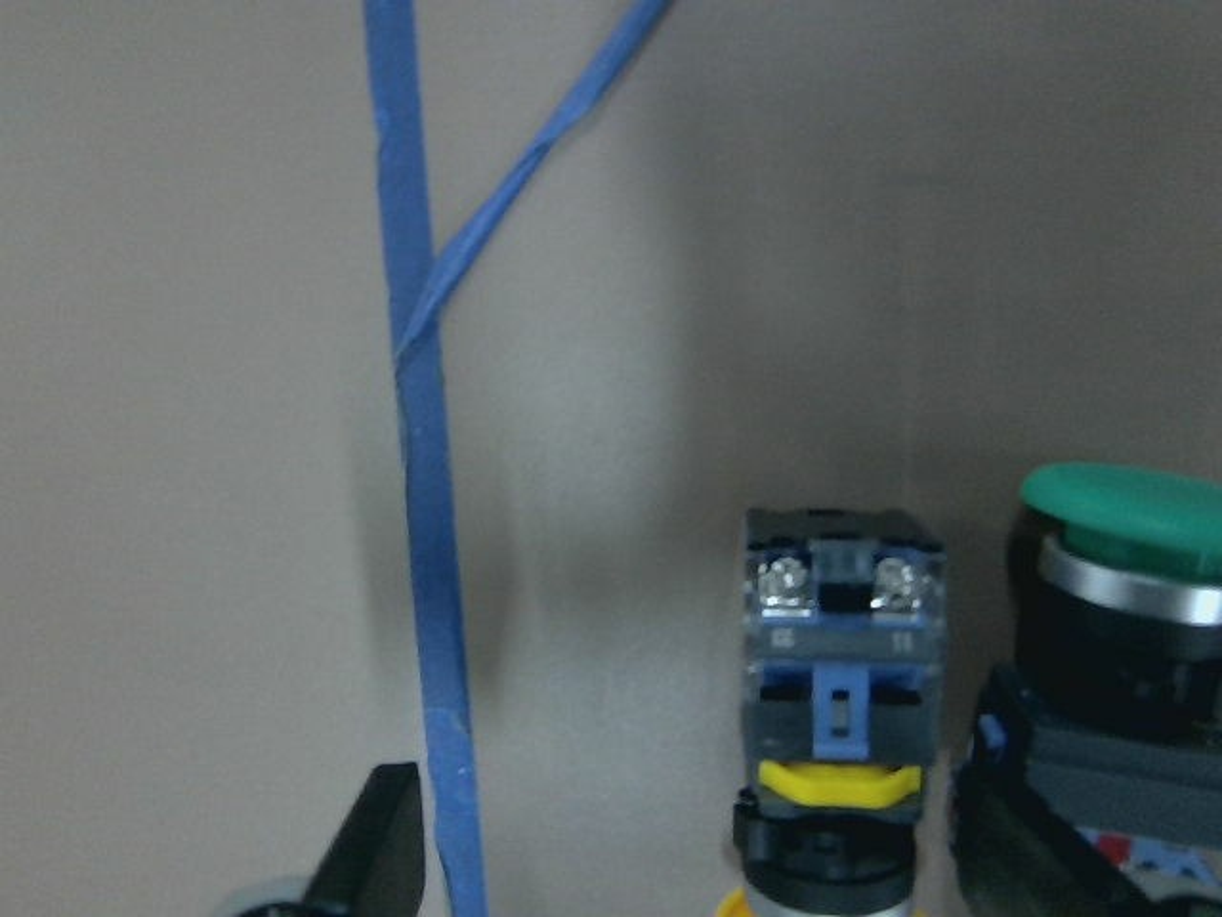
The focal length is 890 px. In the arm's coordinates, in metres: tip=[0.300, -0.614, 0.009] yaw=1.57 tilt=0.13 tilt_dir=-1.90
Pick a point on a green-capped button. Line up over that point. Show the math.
Green-capped button: at (1142, 520)
Going straight down, the gripper lands at: (689, 745)
Gap right in the picture ≈ 0.073 m
Gap up in the picture ≈ 0.048 m
Picture right, in the arm's axes = (cos(yaw), sin(yaw)) = (cos(1.57), sin(1.57)) = (0.001, 1.000)
Picture up, in the arm's axes = (-sin(yaw), cos(yaw)) = (-1.000, 0.001)
Move = gap right × picture right + gap up × picture up = 0.073 × (0.001, 1.000) + 0.048 × (-1.000, 0.001) = (-0.048, 0.073) m
New position = tip + move = (0.300, -0.614) + (-0.048, 0.073) = (0.252, -0.541) m
Length of the move = √((-0.048)² + 0.073²) = 0.087 m
Lined up before moving (within 0.02 m)? 0.087 ≥ 0.02, so no
